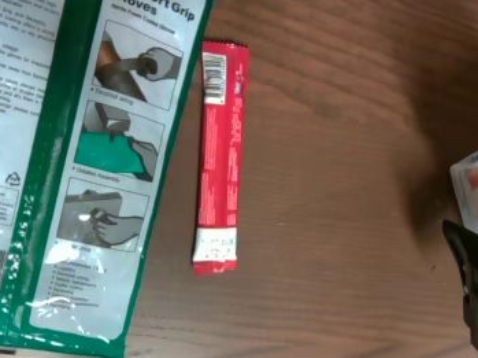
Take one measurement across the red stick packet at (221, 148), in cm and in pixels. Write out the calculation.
Physical size: about 15.6 cm
Opposite edges: (216, 271), (226, 41)
Size in pixels = sqrt((226 - 216)^2 + (271 - 41)^2) = 230 px
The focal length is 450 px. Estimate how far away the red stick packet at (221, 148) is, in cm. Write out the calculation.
Distance from the camera = focal length * physical size / size in pixels = 450 * 15.6 / 230 = 30.5 cm
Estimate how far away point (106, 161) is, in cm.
27.4
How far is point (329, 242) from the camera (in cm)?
35.2
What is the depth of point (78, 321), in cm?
29.2
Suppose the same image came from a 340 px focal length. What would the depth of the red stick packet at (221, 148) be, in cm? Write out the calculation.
Distance from the camera = focal length * physical size / size in pixels = 340 * 15.6 / 230 = 23.1 cm
